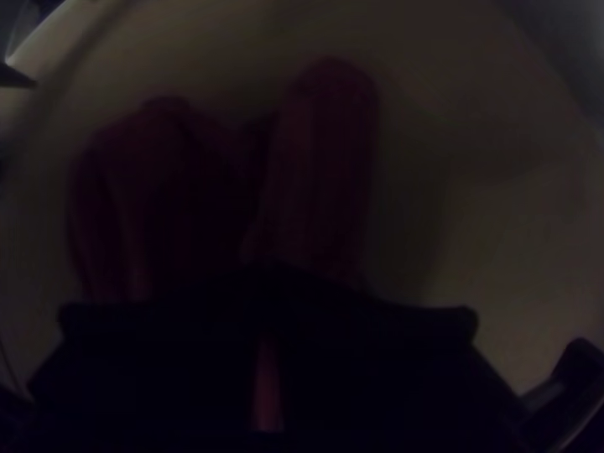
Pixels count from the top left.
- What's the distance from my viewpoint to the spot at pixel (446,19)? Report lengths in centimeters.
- Along the camera's viewing axis, the spot at pixel (446,19) is 20.0 cm out.
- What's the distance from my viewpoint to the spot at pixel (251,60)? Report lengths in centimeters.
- From the viewpoint of this photo, the spot at pixel (251,60) is 20.9 cm away.
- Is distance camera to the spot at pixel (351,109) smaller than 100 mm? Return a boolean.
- false
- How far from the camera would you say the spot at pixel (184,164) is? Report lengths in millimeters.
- The estimated depth of the spot at pixel (184,164) from the camera is 147 mm.
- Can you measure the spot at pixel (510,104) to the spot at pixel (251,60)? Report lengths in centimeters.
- The distance of the spot at pixel (510,104) from the spot at pixel (251,60) is about 23.3 cm.
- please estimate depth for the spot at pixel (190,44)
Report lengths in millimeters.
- The estimated depth of the spot at pixel (190,44) from the camera is 216 mm.
